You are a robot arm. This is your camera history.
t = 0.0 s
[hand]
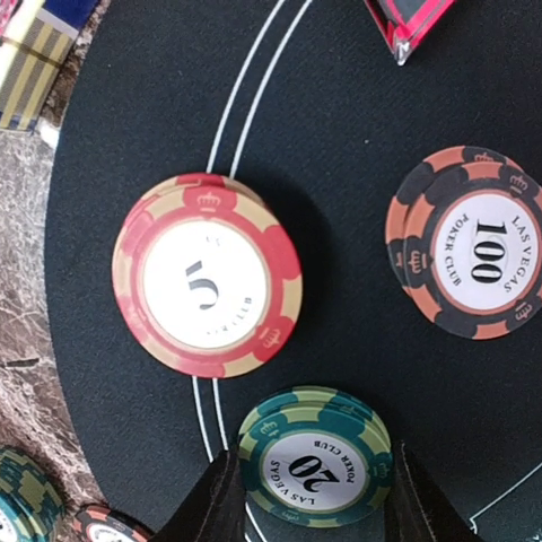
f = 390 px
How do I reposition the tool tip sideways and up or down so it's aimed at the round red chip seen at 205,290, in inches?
left 0.8 inches; up 2.0 inches
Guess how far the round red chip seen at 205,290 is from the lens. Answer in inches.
approx. 2.9 inches
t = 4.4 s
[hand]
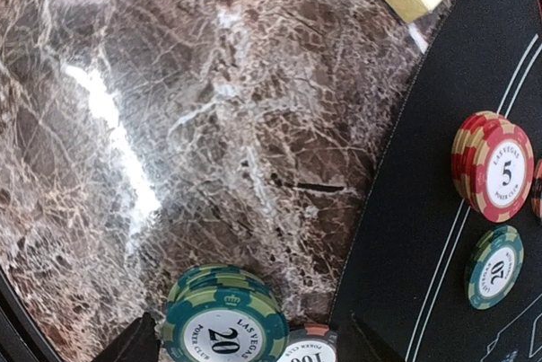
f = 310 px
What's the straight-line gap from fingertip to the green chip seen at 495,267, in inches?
approx. 4.6 inches
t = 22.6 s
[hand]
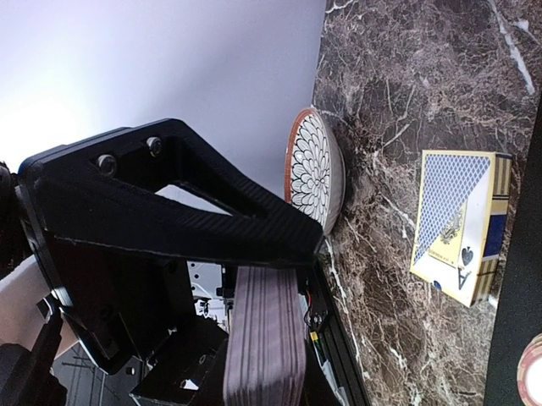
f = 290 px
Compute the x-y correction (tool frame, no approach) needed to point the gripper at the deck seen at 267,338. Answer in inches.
right 0.0 inches; up 1.1 inches
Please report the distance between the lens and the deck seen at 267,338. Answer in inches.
approx. 2.7 inches
